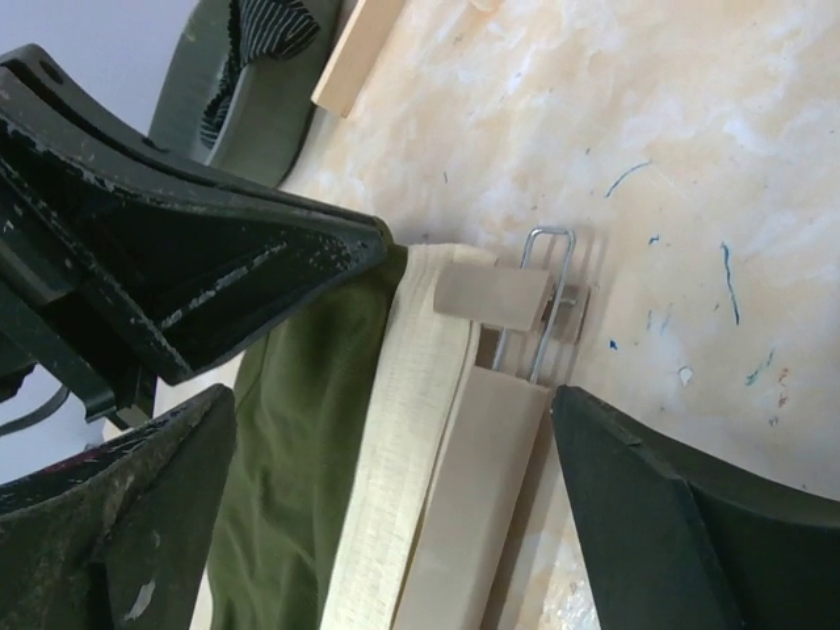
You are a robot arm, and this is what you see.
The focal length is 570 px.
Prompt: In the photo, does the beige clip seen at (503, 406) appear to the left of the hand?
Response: No

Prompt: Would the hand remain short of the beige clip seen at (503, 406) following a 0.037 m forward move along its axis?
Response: No

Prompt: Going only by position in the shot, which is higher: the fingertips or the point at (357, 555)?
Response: In the shot, the fingertips appear higher than the point at (357, 555).

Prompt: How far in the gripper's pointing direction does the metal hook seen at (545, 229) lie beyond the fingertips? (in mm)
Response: 85 mm ahead.

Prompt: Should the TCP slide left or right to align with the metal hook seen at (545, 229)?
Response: Confirmed: right.

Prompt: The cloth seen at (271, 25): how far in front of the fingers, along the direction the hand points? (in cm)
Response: About 30.6 cm, forward only.

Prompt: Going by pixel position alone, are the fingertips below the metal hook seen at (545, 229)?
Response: Yes.

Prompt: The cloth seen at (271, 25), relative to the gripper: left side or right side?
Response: It's left for the cloth seen at (271, 25).

